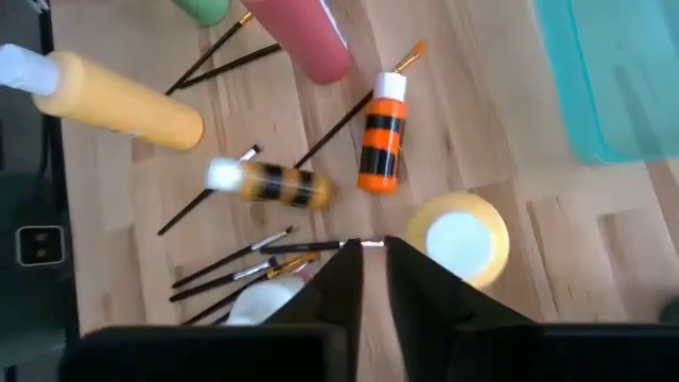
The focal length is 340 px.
[request] Give the horizontal offset in the image from the fingertips to the yellow cap.
[reply] Right 1.4 inches
[request] How far must you still advance to be level with the yellow cap?
[reply] ~1.1 inches
